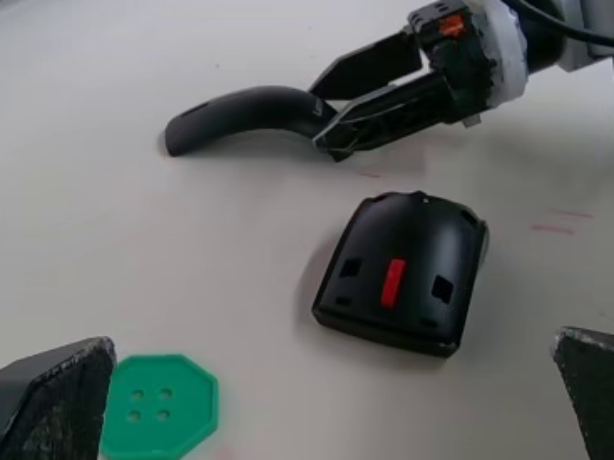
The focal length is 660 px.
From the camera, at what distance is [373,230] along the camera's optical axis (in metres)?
0.276

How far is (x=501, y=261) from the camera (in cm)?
31.6

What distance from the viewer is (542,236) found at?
334 millimetres

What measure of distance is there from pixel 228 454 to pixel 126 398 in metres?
0.042

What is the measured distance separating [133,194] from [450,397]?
0.203 metres

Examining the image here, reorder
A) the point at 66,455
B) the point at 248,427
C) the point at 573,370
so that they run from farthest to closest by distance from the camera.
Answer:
the point at 248,427 > the point at 573,370 > the point at 66,455

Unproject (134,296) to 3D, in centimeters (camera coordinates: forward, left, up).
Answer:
(28.2, 7.5, -2.9)

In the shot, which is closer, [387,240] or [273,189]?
[387,240]

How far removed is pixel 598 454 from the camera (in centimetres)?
9.3

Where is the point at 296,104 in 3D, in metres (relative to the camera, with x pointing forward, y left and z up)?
(0.389, 0.006, 0.072)

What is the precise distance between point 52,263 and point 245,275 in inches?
3.56

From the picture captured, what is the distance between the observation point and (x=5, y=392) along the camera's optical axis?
71 millimetres

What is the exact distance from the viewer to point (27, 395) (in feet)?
0.231

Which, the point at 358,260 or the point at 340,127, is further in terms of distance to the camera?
the point at 340,127

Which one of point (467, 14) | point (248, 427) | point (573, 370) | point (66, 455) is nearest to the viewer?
point (66, 455)

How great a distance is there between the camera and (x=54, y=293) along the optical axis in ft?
0.924

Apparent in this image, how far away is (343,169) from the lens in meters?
0.386

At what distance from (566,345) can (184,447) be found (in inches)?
5.59

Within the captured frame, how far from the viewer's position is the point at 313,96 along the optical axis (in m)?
0.395

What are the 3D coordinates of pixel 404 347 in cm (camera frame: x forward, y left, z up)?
(24.9, -3.7, -4.5)

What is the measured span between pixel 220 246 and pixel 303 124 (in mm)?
108

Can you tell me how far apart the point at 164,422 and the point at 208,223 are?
13.5 cm

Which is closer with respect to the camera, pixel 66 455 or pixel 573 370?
pixel 66 455
